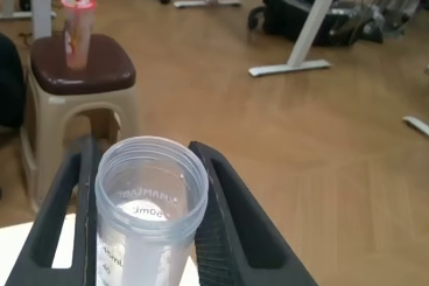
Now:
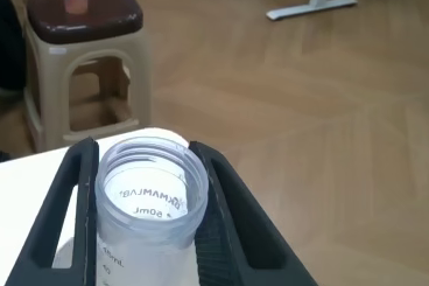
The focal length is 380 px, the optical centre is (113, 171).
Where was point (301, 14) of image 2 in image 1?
[279, 73]
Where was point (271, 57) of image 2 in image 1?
[250, 111]
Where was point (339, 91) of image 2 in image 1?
[311, 147]
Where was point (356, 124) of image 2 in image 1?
[324, 179]
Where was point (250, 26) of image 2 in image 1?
[233, 81]
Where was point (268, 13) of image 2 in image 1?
[250, 70]
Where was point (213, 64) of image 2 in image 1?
[198, 114]
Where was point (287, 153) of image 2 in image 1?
[261, 202]
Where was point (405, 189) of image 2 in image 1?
[365, 242]
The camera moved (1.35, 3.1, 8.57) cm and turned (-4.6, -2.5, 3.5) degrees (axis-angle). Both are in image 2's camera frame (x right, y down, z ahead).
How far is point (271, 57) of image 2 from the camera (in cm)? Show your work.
In image 1: (250, 111)
Lens distortion: small
With the camera's turn undone = (250, 111) rotated by (4.6, 2.5, -3.5) degrees = (267, 69)
Shift in y = 69 - 57 = 12 px
Pixels from centre = 69 - 171 = -102 px
Depth = (focal length · move down - pixels from centre · move ahead) / shift = (380 · 3.1 - (-102) · 8.57) / 12 = (1178 - (-874.14)) / 12 = 2052.14 / 12 = 171.0 cm
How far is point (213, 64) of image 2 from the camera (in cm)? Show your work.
In image 1: (198, 114)
Lens distortion: small
With the camera's turn undone = (198, 114) rotated by (4.6, 2.5, -3.5) degrees = (212, 76)
Shift in y = 76 - 64 = 12 px
Pixels from centre = 76 - 171 = -95 px
Depth = (focal length · move down - pixels from centre · move ahead) / shift = (380 · 3.1 - (-95) · 8.57) / 12 = (1178 - (-814.15)) / 12 = 1992.15 / 12 = 166.0 cm
